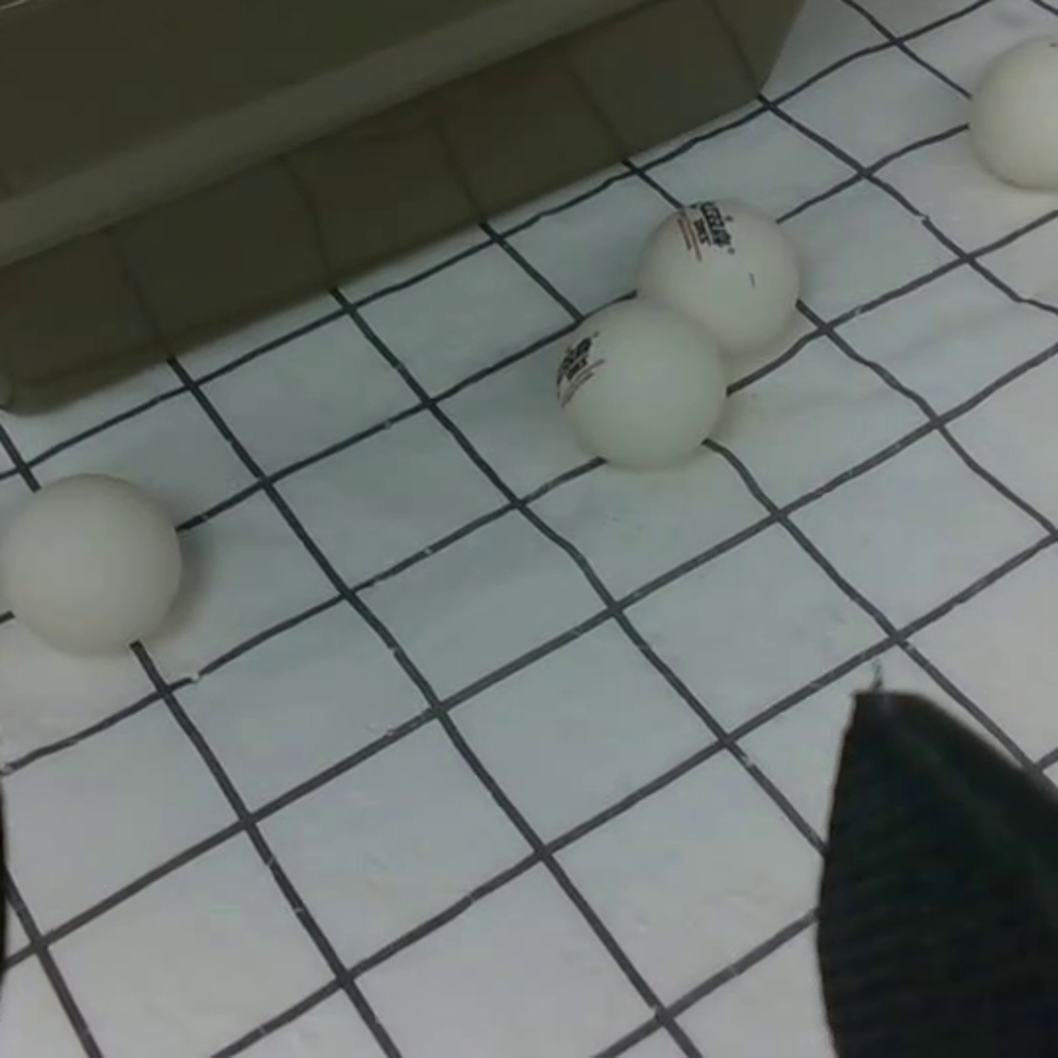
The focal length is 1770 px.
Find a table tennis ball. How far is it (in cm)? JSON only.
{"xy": [1051, 108], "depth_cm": 46.6}
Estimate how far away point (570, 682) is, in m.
0.388
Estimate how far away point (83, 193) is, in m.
0.370
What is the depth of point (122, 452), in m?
0.438
